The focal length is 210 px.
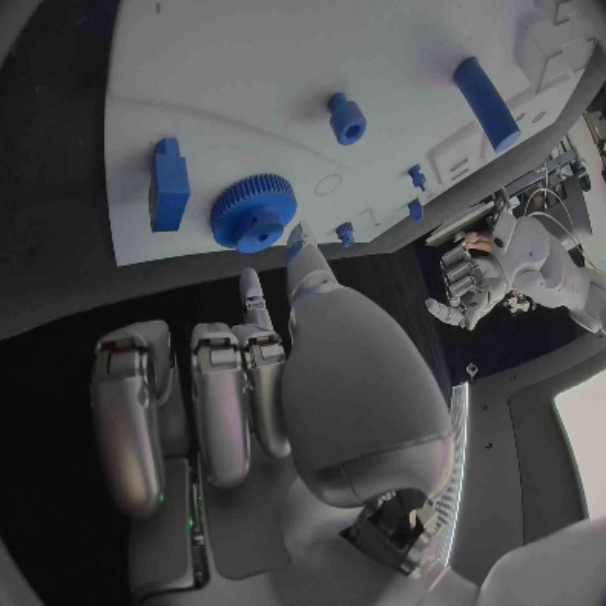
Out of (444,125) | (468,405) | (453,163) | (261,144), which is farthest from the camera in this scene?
(468,405)

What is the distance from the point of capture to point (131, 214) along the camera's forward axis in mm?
85

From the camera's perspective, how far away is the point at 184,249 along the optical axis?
14.1cm

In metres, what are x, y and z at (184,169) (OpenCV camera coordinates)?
(-0.046, -0.041, 0.066)

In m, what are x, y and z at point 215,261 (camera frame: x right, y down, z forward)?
(-0.088, -0.033, 0.194)

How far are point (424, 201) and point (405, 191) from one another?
0.325 feet

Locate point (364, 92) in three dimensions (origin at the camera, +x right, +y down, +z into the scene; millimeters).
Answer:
(26, -71, 68)

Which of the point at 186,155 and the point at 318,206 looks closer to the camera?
the point at 186,155

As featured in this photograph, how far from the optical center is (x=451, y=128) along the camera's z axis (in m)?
0.12

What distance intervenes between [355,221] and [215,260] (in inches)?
6.79

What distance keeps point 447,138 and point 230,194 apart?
18.7cm

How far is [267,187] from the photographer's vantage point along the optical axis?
0.11 meters

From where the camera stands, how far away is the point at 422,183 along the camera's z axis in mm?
172

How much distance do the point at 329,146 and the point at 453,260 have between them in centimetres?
30.1

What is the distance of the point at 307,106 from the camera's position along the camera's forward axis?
0.219ft

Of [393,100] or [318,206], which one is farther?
[318,206]

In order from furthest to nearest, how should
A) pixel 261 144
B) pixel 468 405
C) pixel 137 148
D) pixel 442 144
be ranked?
1. pixel 468 405
2. pixel 442 144
3. pixel 261 144
4. pixel 137 148

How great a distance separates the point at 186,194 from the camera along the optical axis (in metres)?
0.07

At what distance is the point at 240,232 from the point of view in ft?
0.40

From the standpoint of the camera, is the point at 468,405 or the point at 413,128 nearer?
the point at 413,128

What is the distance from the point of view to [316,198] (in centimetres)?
16.3

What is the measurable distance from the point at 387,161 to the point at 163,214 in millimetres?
155
